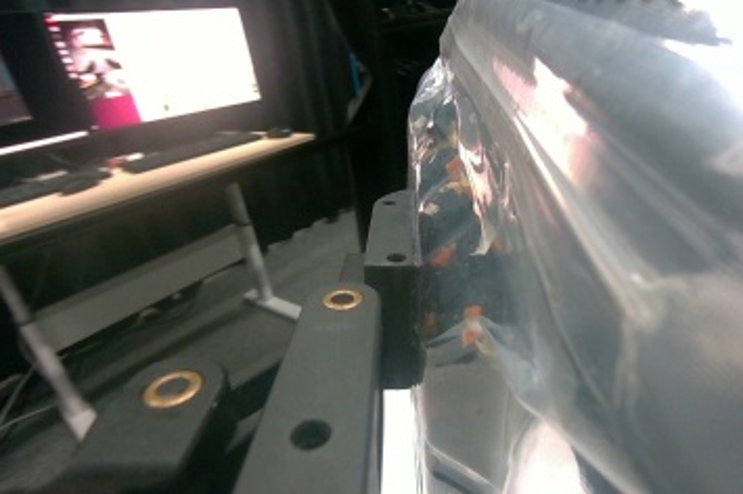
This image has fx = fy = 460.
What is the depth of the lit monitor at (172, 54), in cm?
150.0
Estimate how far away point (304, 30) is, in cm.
243.4
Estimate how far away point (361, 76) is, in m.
1.55
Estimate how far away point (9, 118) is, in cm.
126.3
